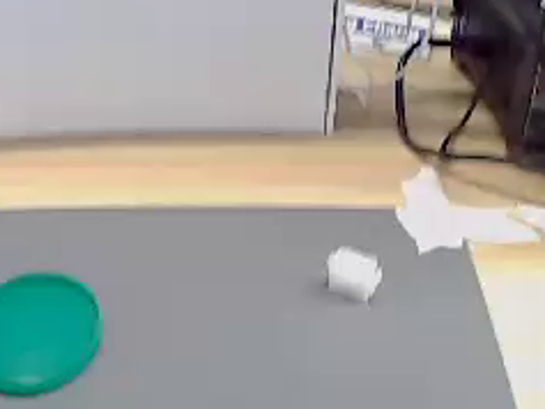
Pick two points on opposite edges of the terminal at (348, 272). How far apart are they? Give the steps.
Physical size ≈ 3.2 cm
Edge pixels: (326, 265), (381, 284)
Size in the image = √((381 − 326)² + (284 − 265)²) = 58 px
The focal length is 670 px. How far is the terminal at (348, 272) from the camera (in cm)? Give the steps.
Depth = focal length × physical size ÷ size in the image = 670 × 3.2 ÷ 58 = 37.0 cm
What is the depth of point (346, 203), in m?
0.436
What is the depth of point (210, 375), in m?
0.324
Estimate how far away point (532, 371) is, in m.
0.330
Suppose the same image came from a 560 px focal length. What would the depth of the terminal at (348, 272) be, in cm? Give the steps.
Depth = focal length × physical size ÷ size in the image = 560 × 3.2 ÷ 58 = 30.9 cm
